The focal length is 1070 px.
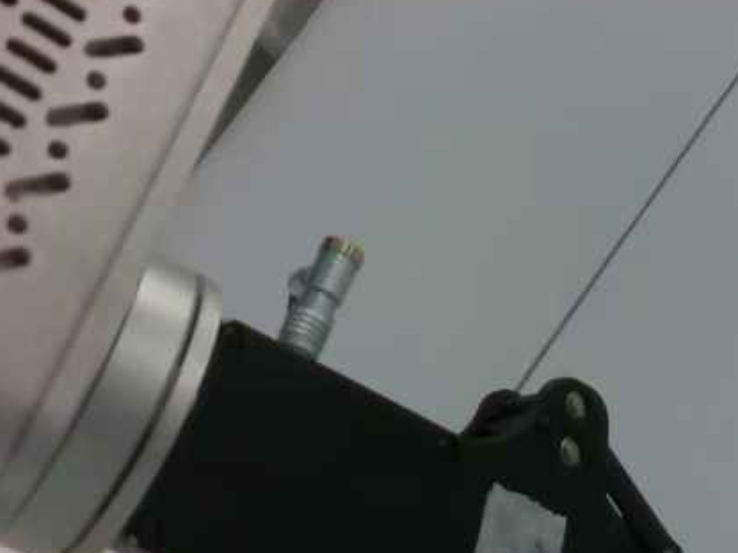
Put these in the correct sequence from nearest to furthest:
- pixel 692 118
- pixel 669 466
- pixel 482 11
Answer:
pixel 669 466 < pixel 692 118 < pixel 482 11

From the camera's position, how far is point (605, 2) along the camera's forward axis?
66.0 centimetres

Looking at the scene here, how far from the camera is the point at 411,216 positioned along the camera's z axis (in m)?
0.681

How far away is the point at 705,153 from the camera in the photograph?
569mm

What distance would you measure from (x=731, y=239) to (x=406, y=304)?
199 mm

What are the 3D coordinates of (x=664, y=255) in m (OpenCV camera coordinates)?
(0.154, -0.011, 0.557)

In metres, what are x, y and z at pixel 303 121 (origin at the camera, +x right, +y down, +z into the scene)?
(-0.048, -0.113, 0.795)

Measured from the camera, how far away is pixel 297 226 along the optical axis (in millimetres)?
744

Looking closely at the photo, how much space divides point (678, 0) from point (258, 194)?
32.3cm

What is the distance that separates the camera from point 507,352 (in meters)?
0.588

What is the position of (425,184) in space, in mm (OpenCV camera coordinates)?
(36, -59, 686)

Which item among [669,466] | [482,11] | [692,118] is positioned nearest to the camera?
[669,466]

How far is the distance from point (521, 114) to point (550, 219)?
8.4 centimetres

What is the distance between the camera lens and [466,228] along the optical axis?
648mm

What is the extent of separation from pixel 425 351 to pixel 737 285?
0.183m

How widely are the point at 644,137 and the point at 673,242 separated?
0.073 meters

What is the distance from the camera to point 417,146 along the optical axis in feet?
2.322

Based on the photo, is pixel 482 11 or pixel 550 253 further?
pixel 482 11

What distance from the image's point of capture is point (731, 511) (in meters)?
0.475

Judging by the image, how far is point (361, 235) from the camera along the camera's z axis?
0.701m

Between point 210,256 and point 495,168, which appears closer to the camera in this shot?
point 495,168

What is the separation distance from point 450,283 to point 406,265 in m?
0.040

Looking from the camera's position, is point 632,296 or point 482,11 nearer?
point 632,296
